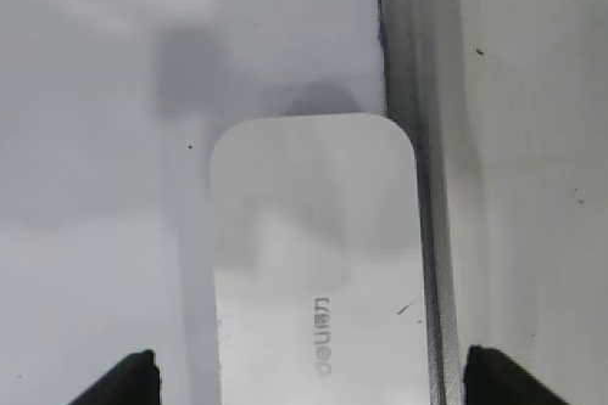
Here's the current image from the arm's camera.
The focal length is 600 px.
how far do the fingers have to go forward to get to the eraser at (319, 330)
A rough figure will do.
Roughly 0.05 metres ahead of the tips.
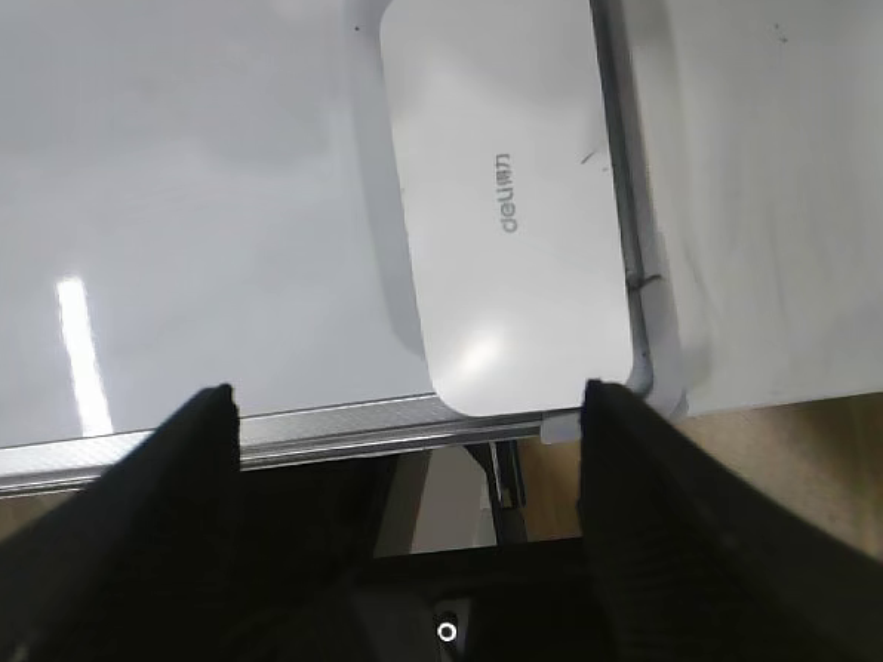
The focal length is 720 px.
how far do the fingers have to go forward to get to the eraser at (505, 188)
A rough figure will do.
Roughly 0.10 metres ahead of the tips.
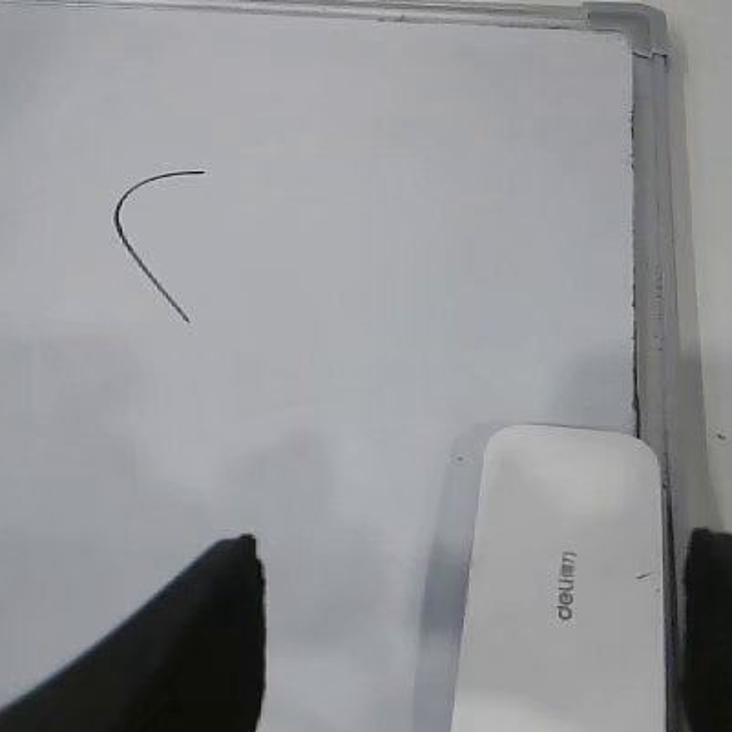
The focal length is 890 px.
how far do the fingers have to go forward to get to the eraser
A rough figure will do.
Roughly 0.12 metres ahead of the tips.
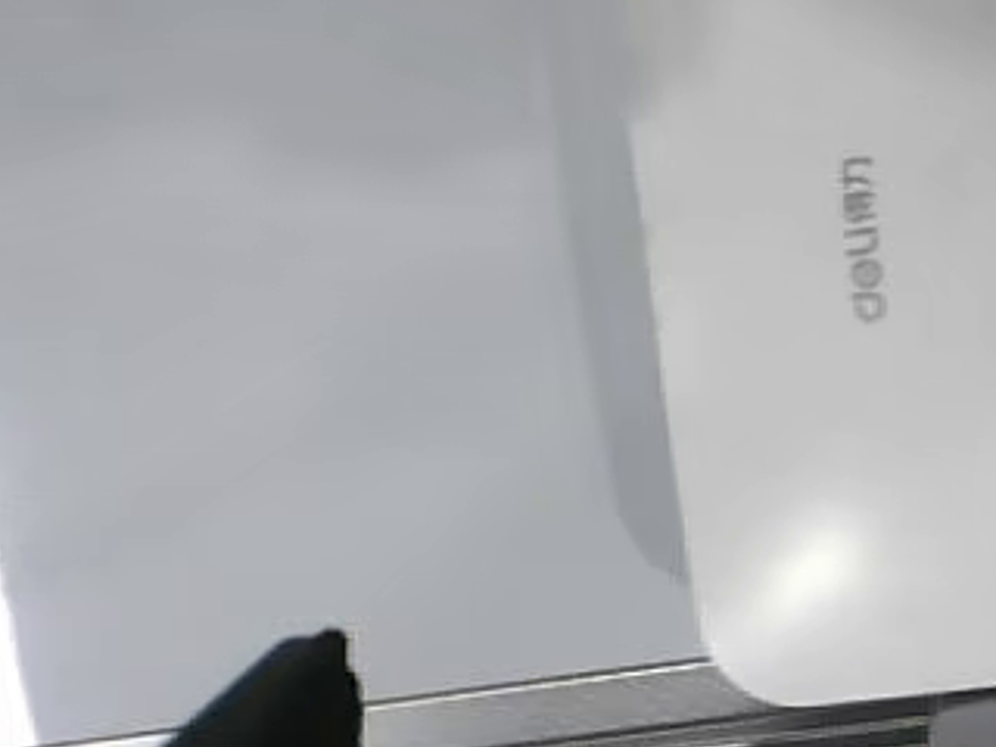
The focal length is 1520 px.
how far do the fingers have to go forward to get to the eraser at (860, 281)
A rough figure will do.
Roughly 0.10 metres ahead of the tips.
